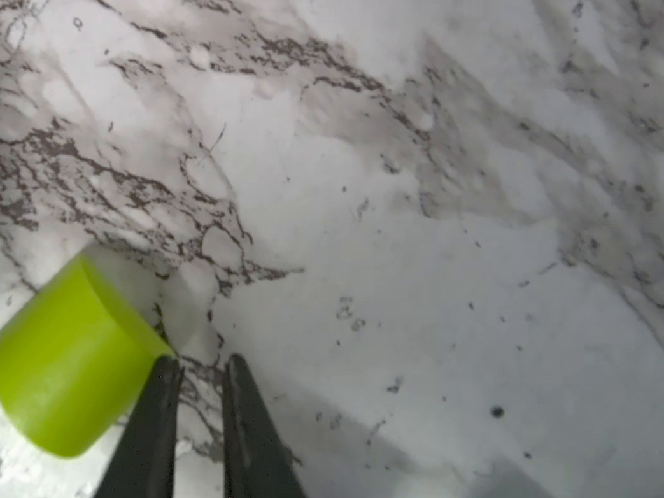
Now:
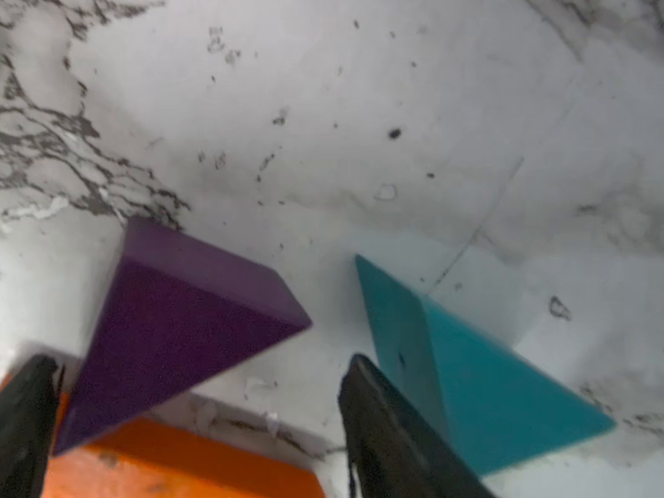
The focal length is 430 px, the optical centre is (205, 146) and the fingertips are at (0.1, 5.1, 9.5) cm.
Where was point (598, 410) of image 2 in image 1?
out of view
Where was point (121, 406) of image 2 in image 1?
out of view
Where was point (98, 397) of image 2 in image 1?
out of view
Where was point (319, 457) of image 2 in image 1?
out of view
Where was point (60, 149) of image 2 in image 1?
[191, 395]
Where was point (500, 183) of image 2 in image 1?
[591, 470]
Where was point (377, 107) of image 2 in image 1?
[483, 385]
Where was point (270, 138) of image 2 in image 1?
[384, 405]
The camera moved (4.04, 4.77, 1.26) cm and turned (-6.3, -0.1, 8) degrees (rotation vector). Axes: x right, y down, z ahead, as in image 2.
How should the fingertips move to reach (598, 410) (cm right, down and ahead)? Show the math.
In image 1: out of view, so can't triangulate
Depth ≈ 9.4 cm
Right of the camera ≈ 8.6 cm
Down from the camera ≈ 5.4 cm
Offset = (right, down, depth) - fingertips = (8.6, 5.4, 9.4) - (0.1, 5.1, 9.5) = (8.5, 0.3, -0.1) cm
Between the fingers? no
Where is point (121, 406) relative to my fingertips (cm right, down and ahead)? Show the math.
In image 1: out of view, so can't triangulate
Depth ≈ 9.0 cm
Right of the camera ≈ -1.8 cm
Down from the camera ≈ 5.1 cm
Offset = (right, down, depth) - fingertips = (-1.8, 5.1, 9.0) - (0.1, 5.1, 9.5) = (-1.9, 0.0, -0.5) cm
Between the fingers? yes
